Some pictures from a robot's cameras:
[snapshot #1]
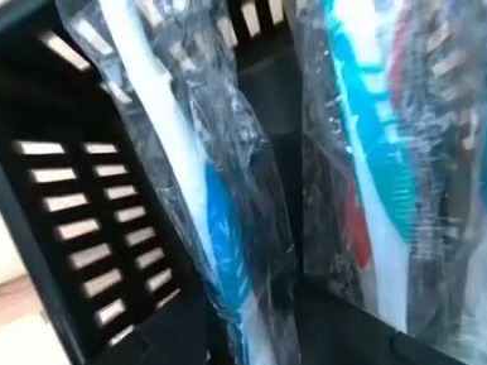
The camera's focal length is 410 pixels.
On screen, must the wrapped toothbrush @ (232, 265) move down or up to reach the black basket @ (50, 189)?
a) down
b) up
b
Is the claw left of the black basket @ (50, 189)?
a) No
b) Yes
a
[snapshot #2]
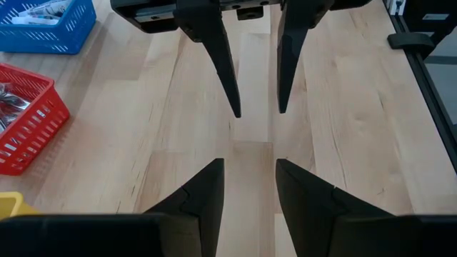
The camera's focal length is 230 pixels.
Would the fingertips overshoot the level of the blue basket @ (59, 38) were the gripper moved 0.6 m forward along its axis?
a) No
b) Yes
b
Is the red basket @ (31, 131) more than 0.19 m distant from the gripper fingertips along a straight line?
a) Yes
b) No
a
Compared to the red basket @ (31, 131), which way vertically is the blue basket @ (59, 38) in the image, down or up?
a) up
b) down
a
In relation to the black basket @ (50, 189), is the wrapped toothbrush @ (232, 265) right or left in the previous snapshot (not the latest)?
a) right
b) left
a
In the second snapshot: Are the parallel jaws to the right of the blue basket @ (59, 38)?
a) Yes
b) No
a
